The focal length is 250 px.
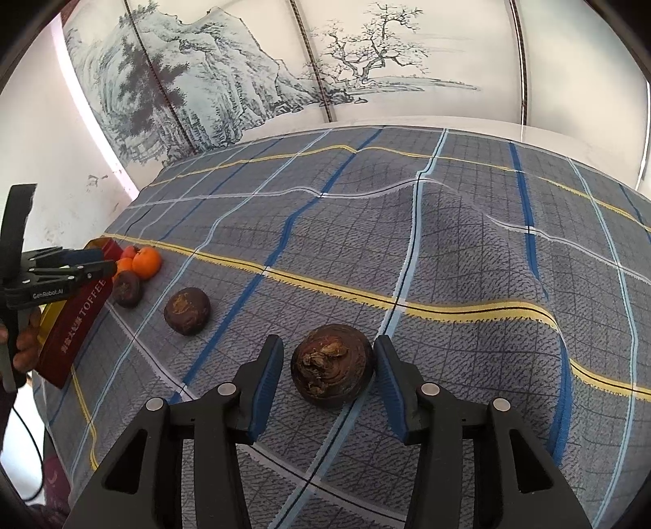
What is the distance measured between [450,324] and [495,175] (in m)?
0.19

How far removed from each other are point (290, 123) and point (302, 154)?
352 millimetres

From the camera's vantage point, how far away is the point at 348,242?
0.19m

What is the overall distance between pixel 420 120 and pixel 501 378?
43.5cm

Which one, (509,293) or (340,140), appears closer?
(509,293)

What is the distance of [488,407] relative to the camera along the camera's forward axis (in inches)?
2.44

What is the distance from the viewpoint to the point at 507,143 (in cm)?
25.1

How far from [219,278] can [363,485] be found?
18.4 cm

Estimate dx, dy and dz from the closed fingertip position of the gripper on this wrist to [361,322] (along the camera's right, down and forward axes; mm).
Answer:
(19, -10, 12)

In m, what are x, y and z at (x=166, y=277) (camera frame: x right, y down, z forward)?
(-0.171, 0.002, 0.230)

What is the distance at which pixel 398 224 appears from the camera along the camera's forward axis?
18.3 cm

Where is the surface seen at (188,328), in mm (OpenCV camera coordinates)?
(-98, 38, 156)

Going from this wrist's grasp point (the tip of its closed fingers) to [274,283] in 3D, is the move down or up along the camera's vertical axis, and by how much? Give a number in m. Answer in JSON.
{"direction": "up", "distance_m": 0.031}

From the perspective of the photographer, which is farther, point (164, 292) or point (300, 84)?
point (300, 84)

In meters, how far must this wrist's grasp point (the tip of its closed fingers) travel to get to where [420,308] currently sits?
0.06

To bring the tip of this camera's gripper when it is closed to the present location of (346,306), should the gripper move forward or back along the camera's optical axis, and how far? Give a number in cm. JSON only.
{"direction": "forward", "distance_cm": 2.2}

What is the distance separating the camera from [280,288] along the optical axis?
175 millimetres

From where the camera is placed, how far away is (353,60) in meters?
0.42

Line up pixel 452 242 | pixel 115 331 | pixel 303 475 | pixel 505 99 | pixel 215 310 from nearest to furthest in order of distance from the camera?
1. pixel 303 475
2. pixel 452 242
3. pixel 215 310
4. pixel 115 331
5. pixel 505 99

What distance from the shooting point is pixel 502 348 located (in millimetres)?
91

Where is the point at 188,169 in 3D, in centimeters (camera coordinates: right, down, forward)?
(-35.3, -27.4, 53.3)

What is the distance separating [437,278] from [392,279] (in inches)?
1.14

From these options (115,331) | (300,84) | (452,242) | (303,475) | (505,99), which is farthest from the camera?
(300,84)

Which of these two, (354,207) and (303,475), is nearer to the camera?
(303,475)

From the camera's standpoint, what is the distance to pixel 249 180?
0.33 metres

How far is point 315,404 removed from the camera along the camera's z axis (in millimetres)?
104

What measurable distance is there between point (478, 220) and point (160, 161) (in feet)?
3.50
